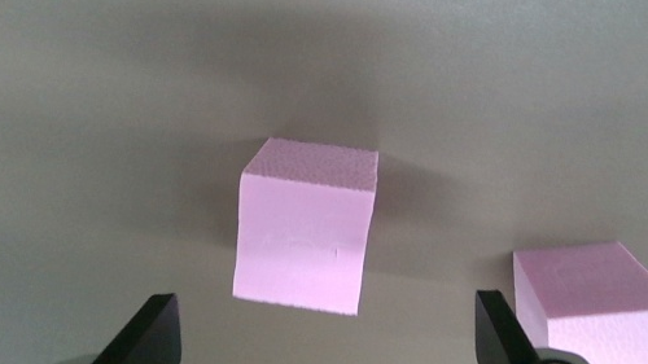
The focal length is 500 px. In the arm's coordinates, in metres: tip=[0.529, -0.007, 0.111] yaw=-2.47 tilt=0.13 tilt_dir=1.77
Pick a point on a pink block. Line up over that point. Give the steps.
Pink block: pixel (307, 194)
Spot straight below the gripper: (342, 224)
Offset right in the picture ≈ -0.015 m
Offset up in the picture ≈ 0.015 m
Picture right, in the arm's axes = (cos(yaw), sin(yaw)) = (cos(-2.47), sin(-2.47)) = (-0.783, -0.622)
Picture up, in the arm's axes = (-sin(yaw), cos(yaw)) = (0.622, -0.783)
Move = offset right · picture right + offset up · picture up = -0.015 · (-0.783, -0.622) + 0.015 · (0.622, -0.783) = (0.021, -0.002) m
New position = tip + move = (0.529, -0.007) + (0.021, -0.002) = (0.550, -0.009) m
Length of the move = √(0.021² + (-0.002)²) = 0.021 m
Lined up to begin with (within 0.02 m)? 0.021 ≥ 0.02, so no
